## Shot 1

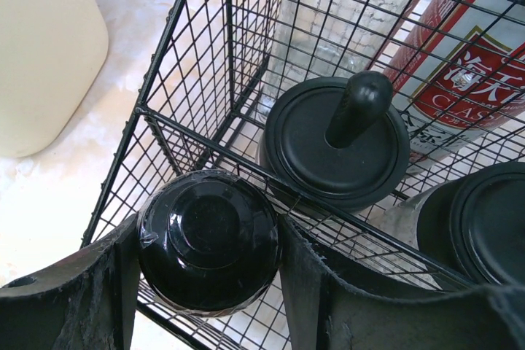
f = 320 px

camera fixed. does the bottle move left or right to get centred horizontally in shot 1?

left

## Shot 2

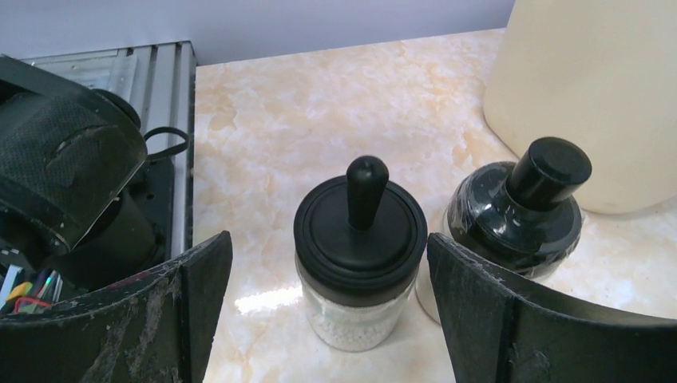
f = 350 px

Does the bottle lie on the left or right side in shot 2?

right

